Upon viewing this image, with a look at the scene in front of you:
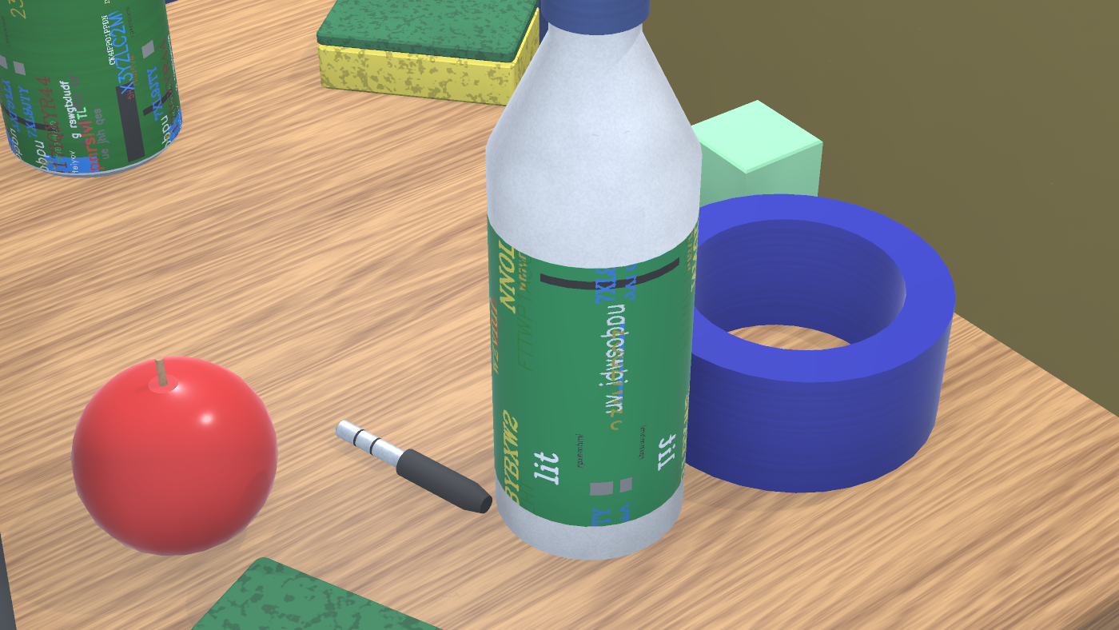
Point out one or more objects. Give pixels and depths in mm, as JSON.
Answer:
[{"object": "plug", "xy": [420, 469], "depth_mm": 602}]

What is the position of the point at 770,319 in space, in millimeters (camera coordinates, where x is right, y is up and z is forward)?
(79, -2, 678)

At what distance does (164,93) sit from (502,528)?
276mm

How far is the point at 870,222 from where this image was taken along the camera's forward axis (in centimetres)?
64.9

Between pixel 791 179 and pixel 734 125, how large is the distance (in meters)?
0.032

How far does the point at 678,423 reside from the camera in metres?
0.567

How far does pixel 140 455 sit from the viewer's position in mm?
546

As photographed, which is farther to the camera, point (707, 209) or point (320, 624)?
point (707, 209)

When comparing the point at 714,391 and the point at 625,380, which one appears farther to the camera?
the point at 714,391

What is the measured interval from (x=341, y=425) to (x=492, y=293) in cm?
10.6

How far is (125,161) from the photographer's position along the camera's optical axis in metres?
0.757

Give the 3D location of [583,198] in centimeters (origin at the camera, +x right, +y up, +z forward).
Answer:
(0.7, 3.2, 49.9)

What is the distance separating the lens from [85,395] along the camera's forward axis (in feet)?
2.123

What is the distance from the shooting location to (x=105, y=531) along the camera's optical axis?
56.6 cm

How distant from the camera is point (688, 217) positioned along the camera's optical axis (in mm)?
519

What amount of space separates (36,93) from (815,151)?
1.034ft

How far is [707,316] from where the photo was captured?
2.178ft

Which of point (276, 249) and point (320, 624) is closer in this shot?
point (320, 624)
